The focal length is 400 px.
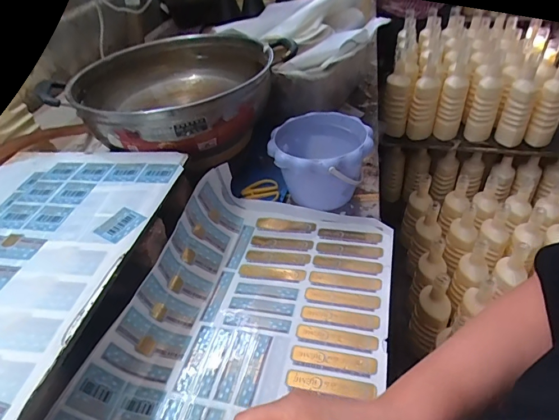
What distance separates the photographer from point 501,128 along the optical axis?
1.20m

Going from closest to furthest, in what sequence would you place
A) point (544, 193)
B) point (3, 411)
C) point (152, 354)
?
point (3, 411) → point (152, 354) → point (544, 193)

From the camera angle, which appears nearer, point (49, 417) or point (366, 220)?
point (49, 417)

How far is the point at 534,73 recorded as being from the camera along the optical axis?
1.20 metres

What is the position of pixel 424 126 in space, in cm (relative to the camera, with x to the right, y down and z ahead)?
(47.4, -27.2, 129.9)

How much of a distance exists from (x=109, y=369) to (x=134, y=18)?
39.25 inches

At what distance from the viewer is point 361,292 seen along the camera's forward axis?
51.2cm

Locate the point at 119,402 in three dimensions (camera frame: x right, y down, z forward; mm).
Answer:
(-171, 207, 426)

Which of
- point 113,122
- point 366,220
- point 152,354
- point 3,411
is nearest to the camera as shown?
point 3,411

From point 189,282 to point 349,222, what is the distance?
25.5 centimetres

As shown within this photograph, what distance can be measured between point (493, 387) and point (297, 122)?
0.49 metres

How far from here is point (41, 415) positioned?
15.11 inches

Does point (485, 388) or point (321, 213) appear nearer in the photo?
point (485, 388)

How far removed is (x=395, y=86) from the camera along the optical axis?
48.40 inches

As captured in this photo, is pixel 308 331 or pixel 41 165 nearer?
pixel 308 331

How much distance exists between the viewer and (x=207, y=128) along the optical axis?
0.55 meters

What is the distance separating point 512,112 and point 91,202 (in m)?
1.16

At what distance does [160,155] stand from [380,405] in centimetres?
41.5

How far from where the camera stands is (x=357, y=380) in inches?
16.67

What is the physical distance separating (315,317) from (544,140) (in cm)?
110.9

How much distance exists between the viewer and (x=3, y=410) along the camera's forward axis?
30.8 centimetres

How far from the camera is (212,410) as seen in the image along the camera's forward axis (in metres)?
0.41

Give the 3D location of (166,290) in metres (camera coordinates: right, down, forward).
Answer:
(-0.143, 0.102, 0.506)
